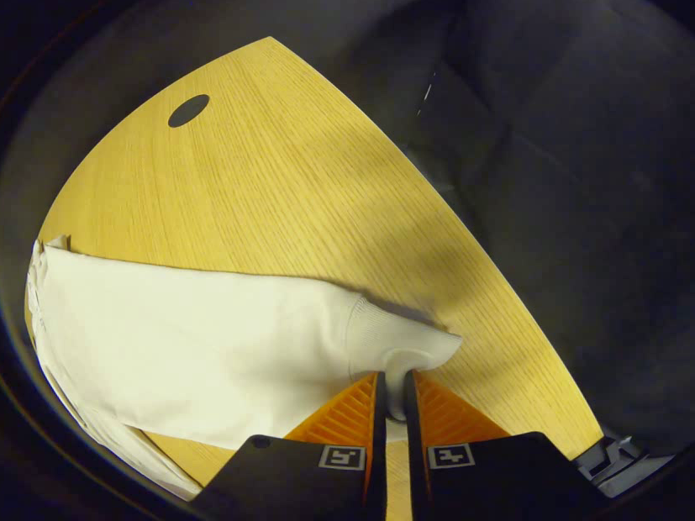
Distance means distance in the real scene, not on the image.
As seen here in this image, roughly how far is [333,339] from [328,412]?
57mm

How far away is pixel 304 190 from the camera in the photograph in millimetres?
186

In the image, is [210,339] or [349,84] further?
[349,84]

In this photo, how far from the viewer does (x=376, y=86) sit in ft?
1.68

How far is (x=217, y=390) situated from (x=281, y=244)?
4.99 inches

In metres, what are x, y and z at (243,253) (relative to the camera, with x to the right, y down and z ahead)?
(-0.073, -0.005, 0.180)

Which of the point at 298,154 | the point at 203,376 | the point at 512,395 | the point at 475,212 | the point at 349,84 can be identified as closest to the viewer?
the point at 512,395

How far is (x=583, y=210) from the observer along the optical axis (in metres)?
0.33

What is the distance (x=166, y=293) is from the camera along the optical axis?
177mm

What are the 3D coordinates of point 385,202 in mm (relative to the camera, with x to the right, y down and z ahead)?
(25, -44, 176)

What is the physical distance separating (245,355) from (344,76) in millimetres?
583

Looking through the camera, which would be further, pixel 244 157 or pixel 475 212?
pixel 475 212

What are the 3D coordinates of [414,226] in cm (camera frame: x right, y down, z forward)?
(4.3, -2.5, 16.8)

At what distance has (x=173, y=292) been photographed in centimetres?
17.6

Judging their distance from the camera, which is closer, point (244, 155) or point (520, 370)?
point (520, 370)

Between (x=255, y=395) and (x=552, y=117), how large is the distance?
1.772 ft

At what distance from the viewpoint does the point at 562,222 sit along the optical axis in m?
0.39

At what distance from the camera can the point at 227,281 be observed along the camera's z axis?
0.17 m

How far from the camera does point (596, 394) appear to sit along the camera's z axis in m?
0.39

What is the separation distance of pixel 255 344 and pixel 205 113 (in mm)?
277

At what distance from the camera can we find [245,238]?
0.18 metres

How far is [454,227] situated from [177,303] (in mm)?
209

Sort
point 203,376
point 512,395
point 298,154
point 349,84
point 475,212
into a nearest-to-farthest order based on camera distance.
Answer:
point 512,395, point 203,376, point 298,154, point 349,84, point 475,212
